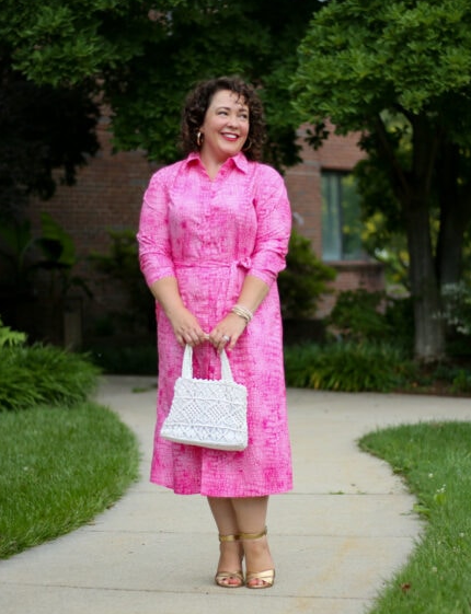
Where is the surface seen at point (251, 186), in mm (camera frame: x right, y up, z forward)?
(64, 485, 5016)

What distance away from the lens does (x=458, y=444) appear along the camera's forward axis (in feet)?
27.7

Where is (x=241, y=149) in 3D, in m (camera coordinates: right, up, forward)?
(0.03, 0.66, 5.24)

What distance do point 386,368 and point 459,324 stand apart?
1.04m

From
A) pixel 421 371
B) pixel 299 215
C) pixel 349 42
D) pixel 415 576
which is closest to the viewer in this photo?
pixel 415 576

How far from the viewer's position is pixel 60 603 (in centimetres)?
478

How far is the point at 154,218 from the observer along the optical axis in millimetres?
5060

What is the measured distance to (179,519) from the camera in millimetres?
6591

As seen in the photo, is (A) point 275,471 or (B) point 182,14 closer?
(A) point 275,471

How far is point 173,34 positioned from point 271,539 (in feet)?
26.0

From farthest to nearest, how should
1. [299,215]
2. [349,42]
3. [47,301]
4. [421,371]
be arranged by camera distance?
[299,215] > [47,301] > [421,371] > [349,42]

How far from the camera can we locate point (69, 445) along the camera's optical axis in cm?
868

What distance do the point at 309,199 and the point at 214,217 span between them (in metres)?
18.6

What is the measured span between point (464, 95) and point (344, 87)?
46.0 inches

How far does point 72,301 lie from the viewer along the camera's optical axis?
18630 millimetres

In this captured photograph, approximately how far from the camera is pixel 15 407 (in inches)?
439

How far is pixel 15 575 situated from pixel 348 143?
19.9 m

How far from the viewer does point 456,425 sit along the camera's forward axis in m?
9.46

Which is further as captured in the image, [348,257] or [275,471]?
[348,257]

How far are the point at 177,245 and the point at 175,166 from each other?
1.24ft

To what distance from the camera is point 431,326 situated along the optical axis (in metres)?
14.0

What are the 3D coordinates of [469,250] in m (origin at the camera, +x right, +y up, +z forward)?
(4.58, 1.12, 24.44)
